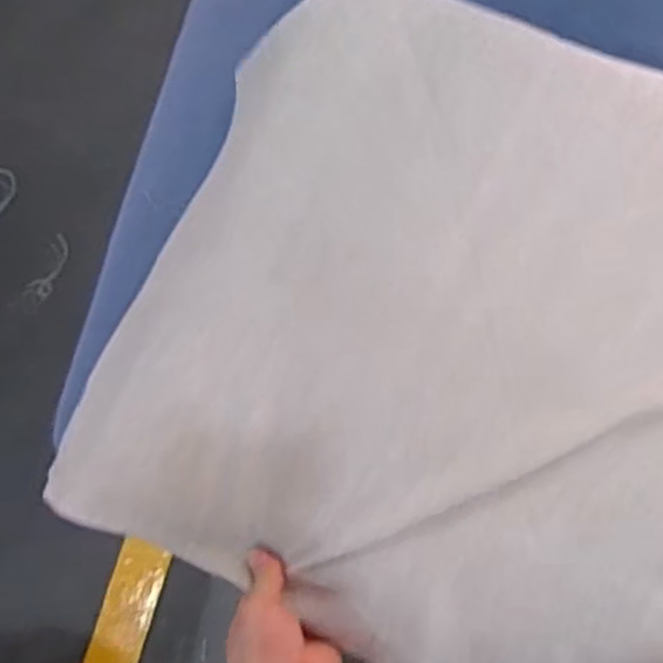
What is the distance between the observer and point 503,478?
1.677 ft

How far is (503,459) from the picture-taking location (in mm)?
516

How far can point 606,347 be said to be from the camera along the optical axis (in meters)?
0.499

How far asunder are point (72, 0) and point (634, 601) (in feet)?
6.117

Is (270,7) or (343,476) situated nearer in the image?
(343,476)

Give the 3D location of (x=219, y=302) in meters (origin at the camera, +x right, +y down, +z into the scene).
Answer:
(-0.081, -0.022, 0.619)

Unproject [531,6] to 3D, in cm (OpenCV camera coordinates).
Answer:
(19.5, -30.9, 66.1)

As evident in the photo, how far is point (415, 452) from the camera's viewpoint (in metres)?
0.543

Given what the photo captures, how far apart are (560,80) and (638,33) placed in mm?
149

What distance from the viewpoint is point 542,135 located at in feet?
1.787

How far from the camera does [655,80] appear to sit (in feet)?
1.720

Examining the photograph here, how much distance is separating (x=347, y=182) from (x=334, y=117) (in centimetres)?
5.7

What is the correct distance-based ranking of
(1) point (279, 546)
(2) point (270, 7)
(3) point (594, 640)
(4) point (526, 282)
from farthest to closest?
(2) point (270, 7), (1) point (279, 546), (4) point (526, 282), (3) point (594, 640)

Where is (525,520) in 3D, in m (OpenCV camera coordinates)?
(0.148, 0.142, 0.503)

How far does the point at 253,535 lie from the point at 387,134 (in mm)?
351

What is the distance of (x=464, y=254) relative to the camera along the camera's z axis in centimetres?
56.6

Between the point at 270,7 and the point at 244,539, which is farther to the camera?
the point at 270,7

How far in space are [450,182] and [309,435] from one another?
0.234 metres

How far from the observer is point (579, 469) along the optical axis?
494 mm

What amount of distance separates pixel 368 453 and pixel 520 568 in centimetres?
14.6

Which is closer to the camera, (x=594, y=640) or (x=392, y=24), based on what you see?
(x=594, y=640)

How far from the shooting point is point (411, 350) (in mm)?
566

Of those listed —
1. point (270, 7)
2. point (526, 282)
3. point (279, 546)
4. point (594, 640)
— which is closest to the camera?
point (594, 640)
